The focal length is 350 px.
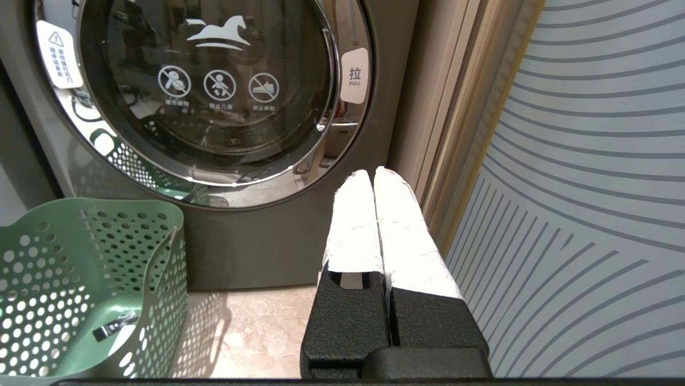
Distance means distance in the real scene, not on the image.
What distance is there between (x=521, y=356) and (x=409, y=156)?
509 mm

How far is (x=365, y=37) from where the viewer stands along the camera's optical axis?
58.9 centimetres

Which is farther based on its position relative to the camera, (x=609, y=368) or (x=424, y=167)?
(x=424, y=167)

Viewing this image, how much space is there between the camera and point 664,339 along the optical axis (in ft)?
0.636

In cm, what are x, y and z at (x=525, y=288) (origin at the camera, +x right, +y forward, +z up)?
(15.6, 29.8, -8.3)

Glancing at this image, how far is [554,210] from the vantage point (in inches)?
10.40

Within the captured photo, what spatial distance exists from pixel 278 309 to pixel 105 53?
65.5 centimetres

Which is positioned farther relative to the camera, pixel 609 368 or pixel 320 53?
pixel 320 53

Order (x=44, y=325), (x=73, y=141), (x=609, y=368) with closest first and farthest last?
(x=609, y=368)
(x=73, y=141)
(x=44, y=325)

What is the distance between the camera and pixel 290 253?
0.858 metres

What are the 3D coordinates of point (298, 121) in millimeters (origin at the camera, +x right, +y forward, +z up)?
(-86, 664, 132)

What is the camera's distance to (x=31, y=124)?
61.3cm

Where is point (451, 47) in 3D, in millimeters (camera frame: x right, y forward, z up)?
(188, 608, 250)

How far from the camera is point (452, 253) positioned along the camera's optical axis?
0.422 metres

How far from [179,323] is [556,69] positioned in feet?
2.704

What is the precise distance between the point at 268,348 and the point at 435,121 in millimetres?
626

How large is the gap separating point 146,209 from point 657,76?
789mm

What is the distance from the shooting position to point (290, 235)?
0.820m

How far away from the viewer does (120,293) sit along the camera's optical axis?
2.714ft

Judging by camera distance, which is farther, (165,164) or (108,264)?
(108,264)

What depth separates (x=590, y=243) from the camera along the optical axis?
235mm

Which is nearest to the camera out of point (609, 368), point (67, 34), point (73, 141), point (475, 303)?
point (609, 368)

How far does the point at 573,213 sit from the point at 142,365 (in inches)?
26.71
